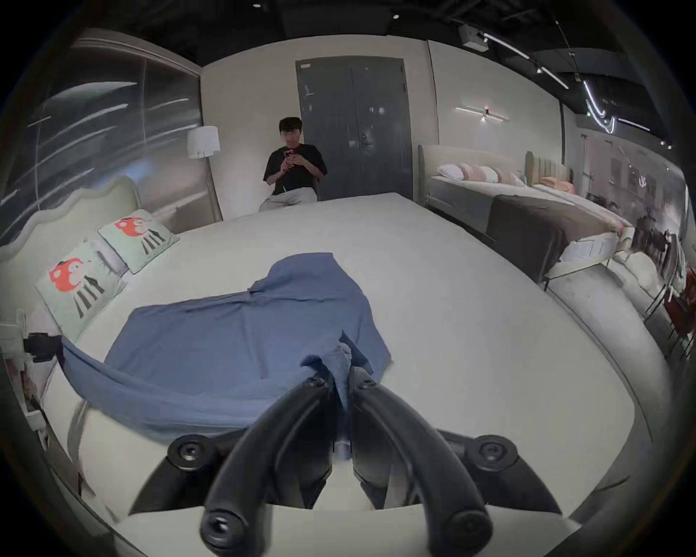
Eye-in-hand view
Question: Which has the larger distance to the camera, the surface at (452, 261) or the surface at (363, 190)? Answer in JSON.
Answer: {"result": "surface at (363, 190)"}

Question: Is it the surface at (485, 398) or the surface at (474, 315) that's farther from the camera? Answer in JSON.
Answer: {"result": "surface at (474, 315)"}

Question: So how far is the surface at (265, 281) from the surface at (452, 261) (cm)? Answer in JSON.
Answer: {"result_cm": 44.6}

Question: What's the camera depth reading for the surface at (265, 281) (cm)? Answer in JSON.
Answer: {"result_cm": 42.8}

